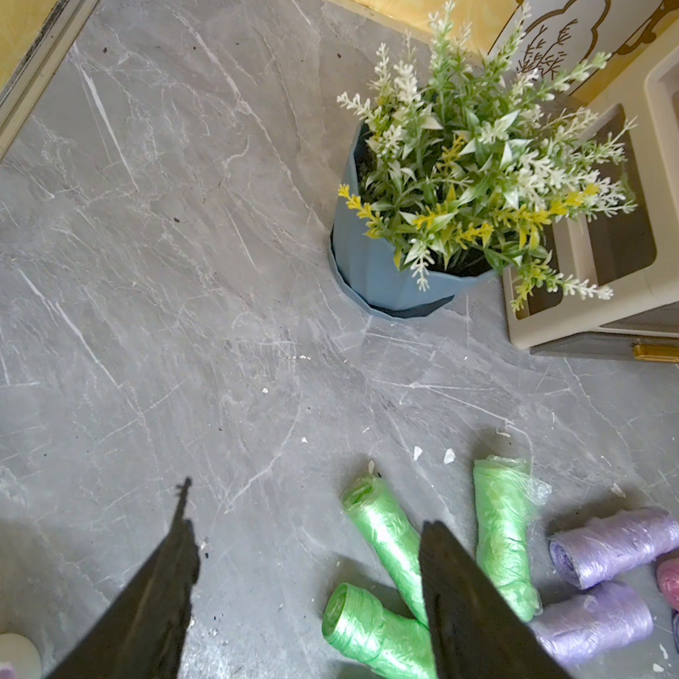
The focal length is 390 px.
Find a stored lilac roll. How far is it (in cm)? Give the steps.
Position in the image: (624, 540)
Edge pixels: (555, 568), (673, 518)
Size in the image = sqrt((673 - 555)**2 + (568 - 518)**2) = 128 px
True size ~ 10.3 cm
Depth = focal length * true size / size in the image = 390 * 10.3 / 128 = 31.4 cm
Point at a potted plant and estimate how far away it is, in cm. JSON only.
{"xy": [471, 167], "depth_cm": 22.0}
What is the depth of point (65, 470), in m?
0.29
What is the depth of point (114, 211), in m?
0.35
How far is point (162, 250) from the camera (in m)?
0.34
